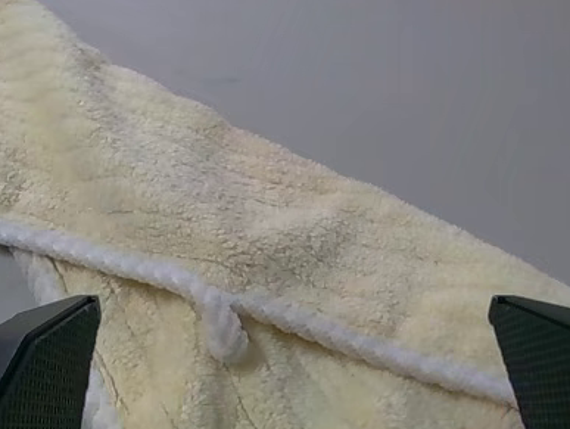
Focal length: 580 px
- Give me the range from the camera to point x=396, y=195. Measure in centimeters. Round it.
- 24 centimeters
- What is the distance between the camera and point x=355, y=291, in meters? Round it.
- 0.21 meters
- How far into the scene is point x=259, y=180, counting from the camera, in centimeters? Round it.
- 24 centimeters
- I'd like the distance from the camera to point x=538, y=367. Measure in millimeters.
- 91 millimeters
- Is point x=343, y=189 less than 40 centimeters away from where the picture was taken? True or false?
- true
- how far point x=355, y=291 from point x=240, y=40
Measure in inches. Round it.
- 7 inches
